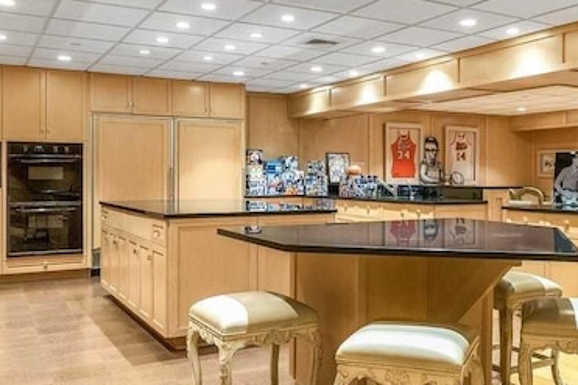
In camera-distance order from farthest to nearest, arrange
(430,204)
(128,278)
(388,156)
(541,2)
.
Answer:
(388,156) > (430,204) > (128,278) > (541,2)

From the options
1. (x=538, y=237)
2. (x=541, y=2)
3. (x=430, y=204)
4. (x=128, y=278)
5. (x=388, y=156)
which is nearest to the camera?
(x=538, y=237)

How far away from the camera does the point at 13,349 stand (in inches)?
176

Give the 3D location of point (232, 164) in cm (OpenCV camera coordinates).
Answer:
(-76, -39, 853)

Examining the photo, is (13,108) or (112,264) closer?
(112,264)

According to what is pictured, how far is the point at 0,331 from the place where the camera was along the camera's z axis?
16.5 feet

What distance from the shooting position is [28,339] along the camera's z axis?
477 cm

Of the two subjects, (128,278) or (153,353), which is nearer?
(153,353)

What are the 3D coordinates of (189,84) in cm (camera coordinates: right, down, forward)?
(-132, -144, 827)

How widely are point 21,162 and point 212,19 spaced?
348cm

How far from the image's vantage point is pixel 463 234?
2659 mm

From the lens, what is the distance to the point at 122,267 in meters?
5.51

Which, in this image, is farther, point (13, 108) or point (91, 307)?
point (13, 108)

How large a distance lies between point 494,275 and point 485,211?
391 centimetres

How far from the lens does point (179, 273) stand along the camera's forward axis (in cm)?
434

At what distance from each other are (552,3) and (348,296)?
2922 millimetres

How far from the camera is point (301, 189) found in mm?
9083

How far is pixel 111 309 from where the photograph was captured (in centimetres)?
578

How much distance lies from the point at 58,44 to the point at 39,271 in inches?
109

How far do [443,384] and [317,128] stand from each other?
7772mm

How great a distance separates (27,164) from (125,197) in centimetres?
117

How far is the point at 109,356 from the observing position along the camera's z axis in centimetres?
427

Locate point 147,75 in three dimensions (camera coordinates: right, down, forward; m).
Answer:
(-1.78, -1.49, 7.90)
